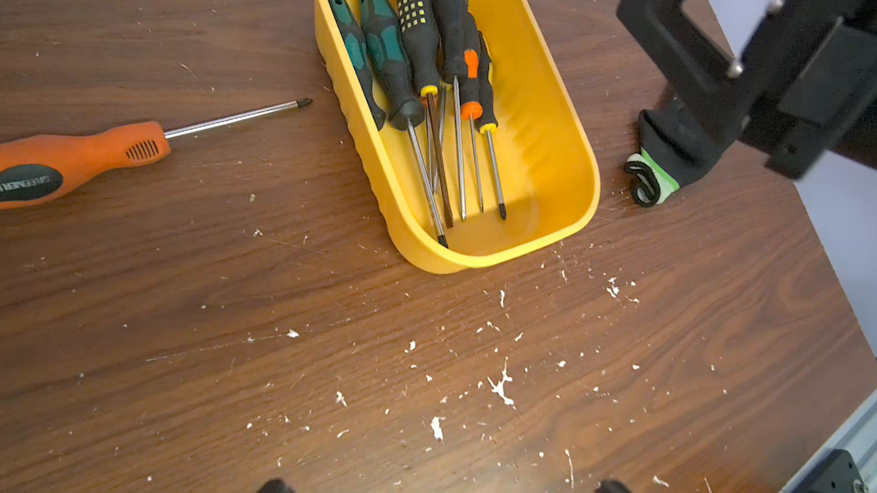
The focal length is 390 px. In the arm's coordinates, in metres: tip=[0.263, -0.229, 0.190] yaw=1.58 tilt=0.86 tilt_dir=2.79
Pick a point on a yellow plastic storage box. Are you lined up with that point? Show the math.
Yellow plastic storage box: pixel (557, 140)
Going straight down, the gripper lands at: (336, 435)
Offset right in the image ≈ 0.152 m
Offset up in the image ≈ 0.205 m
Image right, in the arm's axes = (cos(yaw), sin(yaw)) = (cos(1.58), sin(1.58)) = (-0.009, 1.000)
Image up, in the arm's axes = (-sin(yaw), cos(yaw)) = (-1.000, -0.009)
Move = offset right × image right + offset up × image up = 0.152 × (-0.009, 1.000) + 0.205 × (-1.000, -0.009) = (-0.206, 0.150) m
Target = tip + move = (0.263, -0.229) + (-0.206, 0.150) = (0.057, -0.079) m
Distance to move = √((-0.206)² + 0.150²) = 0.255 m
Lined up (within 0.02 m)? 0.255 ≥ 0.02, so no
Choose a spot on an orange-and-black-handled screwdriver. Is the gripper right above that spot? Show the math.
Orange-and-black-handled screwdriver: pixel (56, 167)
Going straight down, the gripper lands at: (336, 435)
Offset right in the image ≈ -0.159 m
Offset up in the image ≈ 0.128 m
Image right, in the arm's axes = (cos(yaw), sin(yaw)) = (cos(1.58), sin(1.58)) = (-0.009, 1.000)
Image up, in the arm's axes = (-sin(yaw), cos(yaw)) = (-1.000, -0.009)
Move = offset right × image right + offset up × image up = -0.159 × (-0.009, 1.000) + 0.128 × (-1.000, -0.009) = (-0.127, -0.160) m
Target = tip + move = (0.263, -0.229) + (-0.127, -0.160) = (0.136, -0.389) m
Distance to move = √((-0.127)² + (-0.160)²) = 0.204 m
Lined up (within 0.02 m)? 0.204 ≥ 0.02, so no
